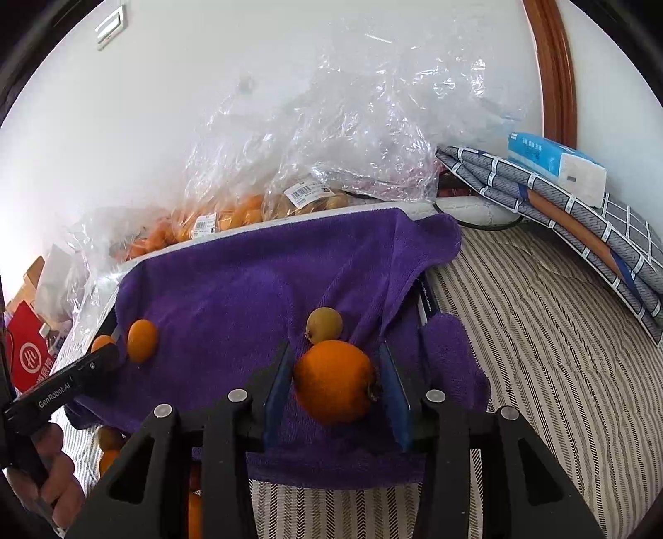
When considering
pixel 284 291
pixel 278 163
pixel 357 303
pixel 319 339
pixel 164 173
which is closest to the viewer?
pixel 319 339

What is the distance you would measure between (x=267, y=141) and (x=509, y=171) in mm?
310

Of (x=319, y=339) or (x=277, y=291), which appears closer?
(x=319, y=339)

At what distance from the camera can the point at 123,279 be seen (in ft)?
0.813

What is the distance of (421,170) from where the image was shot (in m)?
0.220

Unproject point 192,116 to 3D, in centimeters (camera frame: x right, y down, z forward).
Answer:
(-23.6, -27.2, 30.3)

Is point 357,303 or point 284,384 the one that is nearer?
point 284,384

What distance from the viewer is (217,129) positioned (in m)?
0.314

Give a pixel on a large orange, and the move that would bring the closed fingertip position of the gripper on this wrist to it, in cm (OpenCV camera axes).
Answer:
(333, 382), offset (-0.2, 0.6, -2.7)

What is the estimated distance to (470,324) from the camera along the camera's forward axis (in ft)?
0.530

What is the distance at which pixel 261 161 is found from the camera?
1.075 feet

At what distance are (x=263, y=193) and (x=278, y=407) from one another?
1.036 ft

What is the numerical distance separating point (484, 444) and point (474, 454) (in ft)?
0.189

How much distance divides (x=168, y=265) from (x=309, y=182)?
20.5 cm

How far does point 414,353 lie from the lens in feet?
0.457

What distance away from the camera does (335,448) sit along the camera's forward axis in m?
0.111

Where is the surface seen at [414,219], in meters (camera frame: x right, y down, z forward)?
(0.074, -0.059, 0.228)

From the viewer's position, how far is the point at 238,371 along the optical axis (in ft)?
0.535
